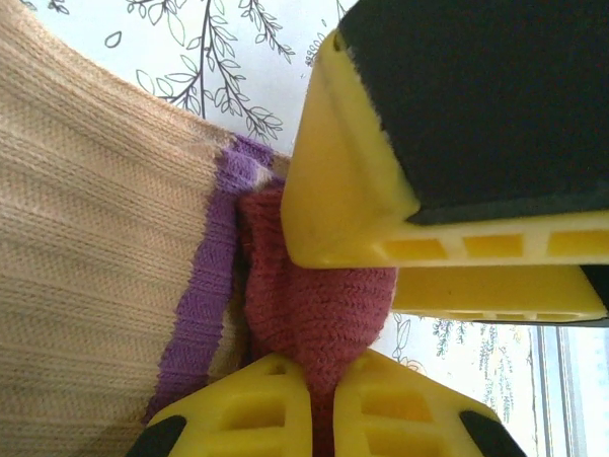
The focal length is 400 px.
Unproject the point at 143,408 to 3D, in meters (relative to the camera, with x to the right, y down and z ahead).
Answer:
(-0.036, 0.040, 0.089)

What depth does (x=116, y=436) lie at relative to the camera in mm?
85

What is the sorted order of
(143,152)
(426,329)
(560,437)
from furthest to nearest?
(560,437) > (426,329) > (143,152)

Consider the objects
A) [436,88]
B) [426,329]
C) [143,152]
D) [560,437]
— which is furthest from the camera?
[560,437]

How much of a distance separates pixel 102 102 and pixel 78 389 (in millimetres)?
63

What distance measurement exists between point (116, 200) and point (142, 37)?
4.3cm

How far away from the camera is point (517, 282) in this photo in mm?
104

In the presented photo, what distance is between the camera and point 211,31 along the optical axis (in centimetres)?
11.3

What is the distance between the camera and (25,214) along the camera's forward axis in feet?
0.26

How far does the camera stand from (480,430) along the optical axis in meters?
0.06

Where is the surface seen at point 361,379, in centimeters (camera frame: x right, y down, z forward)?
(1.1, 2.9, 7.5)

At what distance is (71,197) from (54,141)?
0.01 metres

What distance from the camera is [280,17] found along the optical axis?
131mm

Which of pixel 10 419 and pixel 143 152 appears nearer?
pixel 10 419

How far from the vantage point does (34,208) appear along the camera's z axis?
0.08 metres

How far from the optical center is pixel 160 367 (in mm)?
92

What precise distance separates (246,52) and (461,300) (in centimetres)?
9.7

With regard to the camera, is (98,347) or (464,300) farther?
(464,300)

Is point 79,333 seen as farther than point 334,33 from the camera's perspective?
Yes

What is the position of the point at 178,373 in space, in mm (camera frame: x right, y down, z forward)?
(-30, 35, 95)

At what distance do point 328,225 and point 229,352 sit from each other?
0.186 ft

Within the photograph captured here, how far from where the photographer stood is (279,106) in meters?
0.13

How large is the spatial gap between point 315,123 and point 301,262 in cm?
2.8
